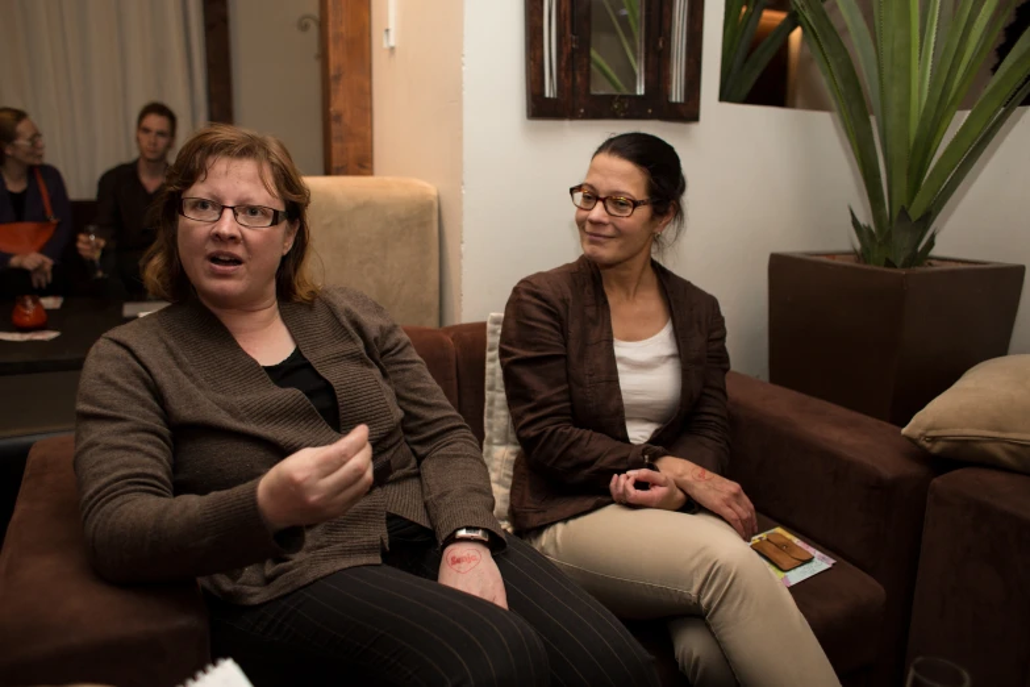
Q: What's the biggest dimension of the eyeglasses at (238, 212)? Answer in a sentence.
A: A ruler laid along the eyeglasses at (238, 212) would read about 0.15 m.
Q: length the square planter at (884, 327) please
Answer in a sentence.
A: Taking its longest dimension, the square planter at (884, 327) measures about 0.45 m.
